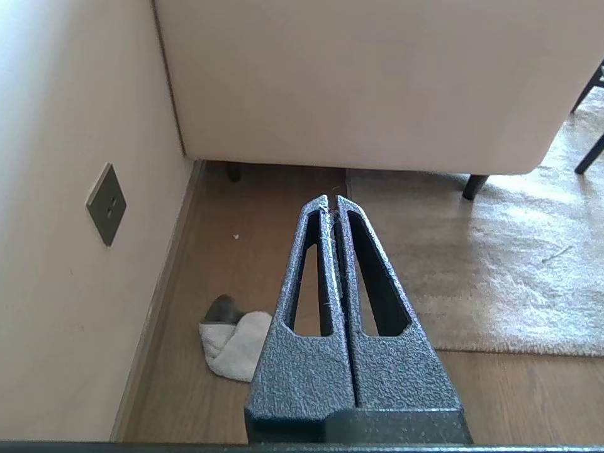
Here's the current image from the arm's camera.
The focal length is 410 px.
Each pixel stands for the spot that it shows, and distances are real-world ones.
Measure how far the point at (57, 435) and the point at (545, 89) are from each other. Reply in plain English.
Taking depth into account, the point at (57, 435) and the point at (545, 89) are 38.7 inches apart.
Measure the point at (494, 190) to the point at (357, 106), straight line. Reply in plain English.
Measured in 3D, the distance from the point at (494, 190) to the point at (357, 106) is 21.4 inches.
Assess if the point at (494, 190) is at a larger distance from the camera than the point at (545, 89).
Yes.
Who is nearer to the camera, the point at (173, 356) or the point at (61, 37)? Reply in plain English.
Of the point at (173, 356) and the point at (61, 37), the one in front from the camera's view is the point at (61, 37).
